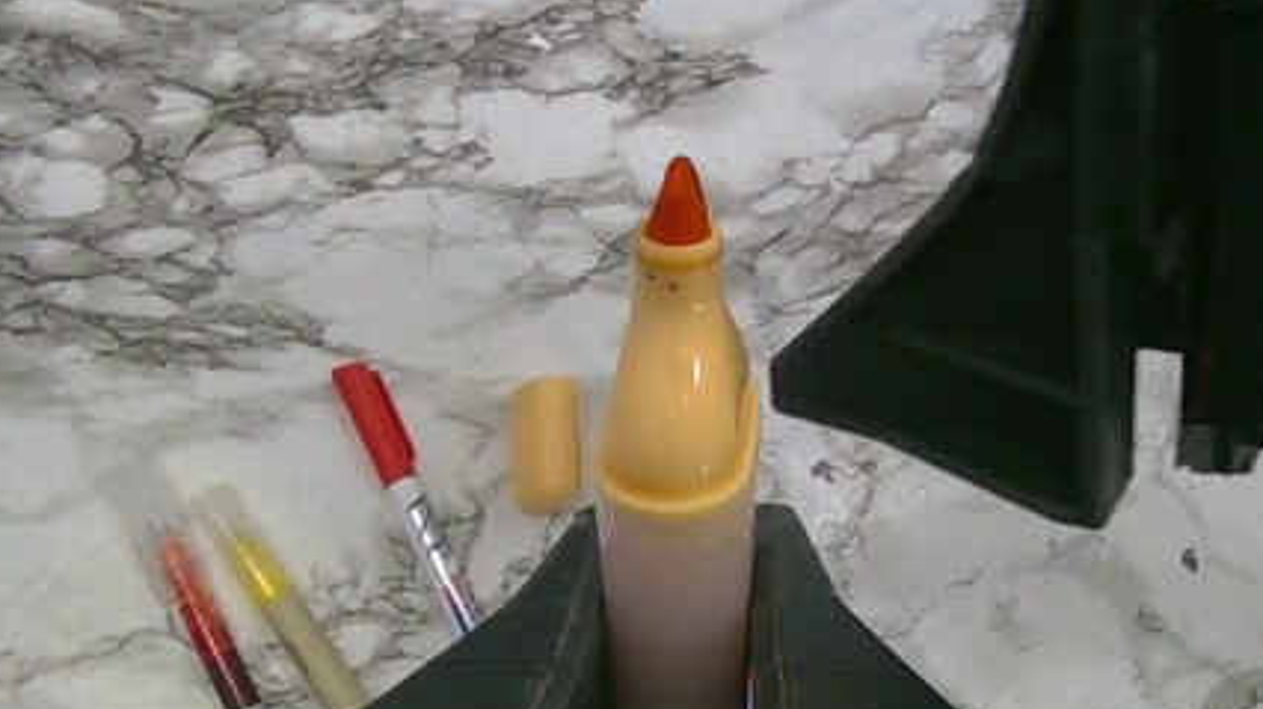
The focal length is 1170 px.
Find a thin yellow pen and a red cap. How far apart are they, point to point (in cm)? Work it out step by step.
Thin yellow pen: at (217, 505), depth ≈ 35.0 cm
Red cap: at (363, 393), depth ≈ 36.6 cm
Difference across the image ≈ 5.2 cm
Depth difference = 36.6 - 35.0 = 1.6 cm
Total distance = √(difference across the image² + depth difference²) = √(5.2² + 1.6²) = 5.4 cm
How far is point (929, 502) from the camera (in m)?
0.425
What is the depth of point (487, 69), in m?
0.436
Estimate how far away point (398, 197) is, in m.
0.406
